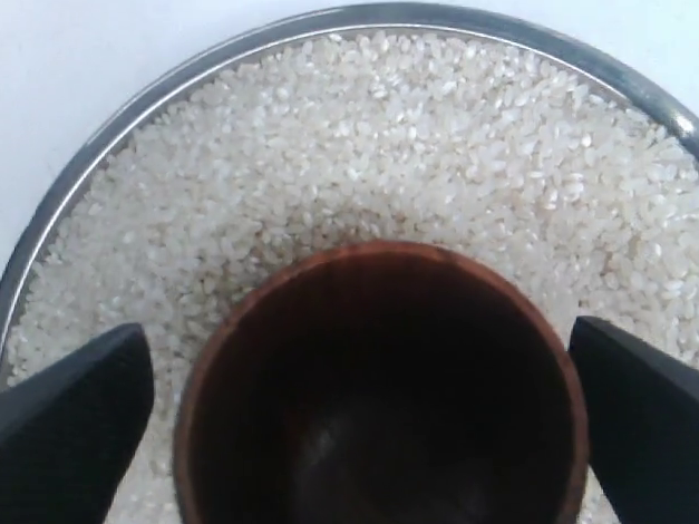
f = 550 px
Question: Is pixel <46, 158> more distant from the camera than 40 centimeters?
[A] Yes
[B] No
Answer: [B]

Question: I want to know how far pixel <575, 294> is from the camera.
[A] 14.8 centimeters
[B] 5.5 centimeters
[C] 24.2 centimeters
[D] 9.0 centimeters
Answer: [A]

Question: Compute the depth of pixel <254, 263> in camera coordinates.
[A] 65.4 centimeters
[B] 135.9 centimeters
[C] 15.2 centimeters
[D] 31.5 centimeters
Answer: [C]

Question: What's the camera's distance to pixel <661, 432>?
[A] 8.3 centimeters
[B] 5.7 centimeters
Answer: [A]

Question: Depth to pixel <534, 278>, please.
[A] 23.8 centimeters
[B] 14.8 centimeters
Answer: [B]

